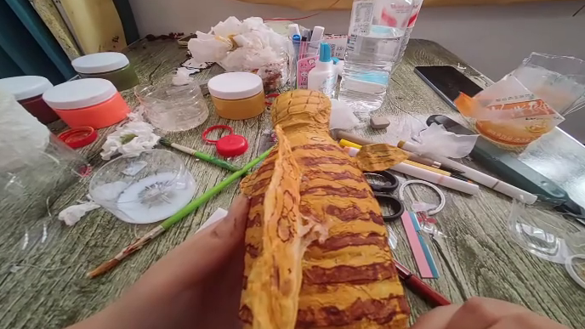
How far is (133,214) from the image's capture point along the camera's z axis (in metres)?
0.242

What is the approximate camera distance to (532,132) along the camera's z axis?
27.0 centimetres

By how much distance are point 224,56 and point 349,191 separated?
1.087 feet

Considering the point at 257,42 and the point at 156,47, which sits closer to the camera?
the point at 257,42

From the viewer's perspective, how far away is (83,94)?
0.991 feet

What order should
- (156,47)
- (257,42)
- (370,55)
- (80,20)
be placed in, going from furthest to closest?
1. (156,47)
2. (80,20)
3. (257,42)
4. (370,55)

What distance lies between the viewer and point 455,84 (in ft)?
1.246

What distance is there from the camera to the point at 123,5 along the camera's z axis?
1.518 ft

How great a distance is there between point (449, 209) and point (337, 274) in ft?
0.593

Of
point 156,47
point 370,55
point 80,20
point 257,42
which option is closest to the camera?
point 370,55

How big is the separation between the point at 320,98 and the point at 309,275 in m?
0.124

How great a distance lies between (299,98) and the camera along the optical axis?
6.80 inches

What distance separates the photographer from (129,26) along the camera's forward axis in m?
0.513

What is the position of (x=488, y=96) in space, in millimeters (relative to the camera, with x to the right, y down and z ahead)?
(210, -93, 263)

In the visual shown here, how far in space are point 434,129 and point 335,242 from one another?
0.221 m

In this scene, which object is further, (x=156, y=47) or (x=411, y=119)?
(x=156, y=47)

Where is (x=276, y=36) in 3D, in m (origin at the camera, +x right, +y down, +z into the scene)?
(-0.024, -0.226, 0.327)

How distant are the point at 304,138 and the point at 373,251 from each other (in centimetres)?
7.3

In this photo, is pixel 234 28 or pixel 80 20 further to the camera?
pixel 80 20

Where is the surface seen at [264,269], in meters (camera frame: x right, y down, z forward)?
(-0.007, 0.036, 0.086)

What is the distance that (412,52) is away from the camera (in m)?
0.492

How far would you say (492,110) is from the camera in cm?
26.2

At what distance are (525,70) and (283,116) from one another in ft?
0.942
